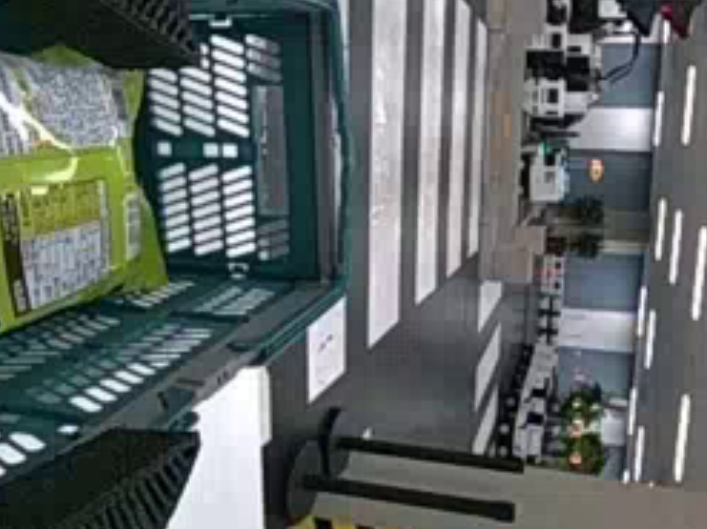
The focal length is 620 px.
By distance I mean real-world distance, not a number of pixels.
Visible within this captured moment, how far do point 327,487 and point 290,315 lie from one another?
2324 mm

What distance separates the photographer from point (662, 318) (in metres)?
10.444

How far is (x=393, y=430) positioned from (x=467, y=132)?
9.046 feet

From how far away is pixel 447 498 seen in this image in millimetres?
2378

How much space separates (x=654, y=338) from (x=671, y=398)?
8.224 ft

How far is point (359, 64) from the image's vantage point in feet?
9.471

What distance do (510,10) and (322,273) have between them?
6463mm

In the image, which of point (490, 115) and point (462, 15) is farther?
point (490, 115)

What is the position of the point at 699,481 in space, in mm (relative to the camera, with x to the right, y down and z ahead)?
(3989, 2526, 6752)

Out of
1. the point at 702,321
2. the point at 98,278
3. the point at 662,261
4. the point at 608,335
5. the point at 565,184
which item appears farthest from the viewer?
the point at 608,335

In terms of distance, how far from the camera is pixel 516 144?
743.5 cm

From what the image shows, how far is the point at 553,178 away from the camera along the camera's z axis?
8909mm

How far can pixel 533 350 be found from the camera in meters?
12.978

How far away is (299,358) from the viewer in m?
2.549

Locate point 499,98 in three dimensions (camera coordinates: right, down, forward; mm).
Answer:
(1590, -1810, 6572)

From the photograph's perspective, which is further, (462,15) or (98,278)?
(462,15)

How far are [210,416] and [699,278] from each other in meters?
8.564

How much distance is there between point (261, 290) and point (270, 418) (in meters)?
2.025

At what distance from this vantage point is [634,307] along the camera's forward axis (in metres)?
13.618

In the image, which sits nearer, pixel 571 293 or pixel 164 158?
pixel 164 158

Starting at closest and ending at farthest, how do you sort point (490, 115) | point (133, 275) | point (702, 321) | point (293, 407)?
point (133, 275), point (293, 407), point (490, 115), point (702, 321)

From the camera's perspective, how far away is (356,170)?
2.970 metres

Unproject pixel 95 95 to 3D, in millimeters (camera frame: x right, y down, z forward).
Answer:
(-139, -93, 356)
